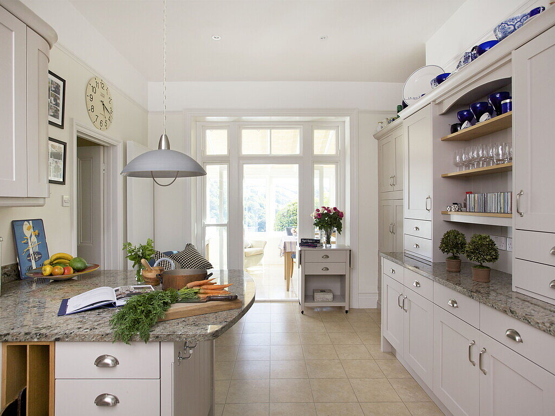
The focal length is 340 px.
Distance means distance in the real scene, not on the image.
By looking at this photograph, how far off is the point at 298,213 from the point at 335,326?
5.22 feet

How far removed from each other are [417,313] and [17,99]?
2696 mm

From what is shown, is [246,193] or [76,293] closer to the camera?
[76,293]

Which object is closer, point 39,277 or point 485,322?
point 485,322

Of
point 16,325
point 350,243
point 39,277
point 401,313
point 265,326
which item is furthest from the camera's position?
point 350,243

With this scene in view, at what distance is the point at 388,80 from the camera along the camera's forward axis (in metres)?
4.39

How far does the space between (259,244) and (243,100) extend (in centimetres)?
240

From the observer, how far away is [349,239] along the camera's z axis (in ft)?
14.7

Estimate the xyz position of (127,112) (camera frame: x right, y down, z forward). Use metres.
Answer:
(-1.67, -1.07, 3.82)

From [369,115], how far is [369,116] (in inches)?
0.6

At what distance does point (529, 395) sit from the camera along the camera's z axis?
1.37 m

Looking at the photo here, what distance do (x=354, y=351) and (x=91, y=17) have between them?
12.2 feet

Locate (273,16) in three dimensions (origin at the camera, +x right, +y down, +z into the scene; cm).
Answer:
(-3, -162, 287)

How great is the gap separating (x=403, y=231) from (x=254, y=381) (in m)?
2.10

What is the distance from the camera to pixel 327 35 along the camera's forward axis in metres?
3.18

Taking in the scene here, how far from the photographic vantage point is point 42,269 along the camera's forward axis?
2.09 meters

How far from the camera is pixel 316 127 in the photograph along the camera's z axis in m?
4.69

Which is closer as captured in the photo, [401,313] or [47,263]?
[47,263]

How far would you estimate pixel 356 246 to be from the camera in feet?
14.5

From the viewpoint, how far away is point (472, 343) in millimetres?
1749

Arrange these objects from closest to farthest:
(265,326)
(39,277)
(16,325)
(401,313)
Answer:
(16,325)
(39,277)
(401,313)
(265,326)

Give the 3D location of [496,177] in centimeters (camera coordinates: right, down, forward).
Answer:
(152, -21, 234)

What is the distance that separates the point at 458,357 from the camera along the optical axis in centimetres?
189
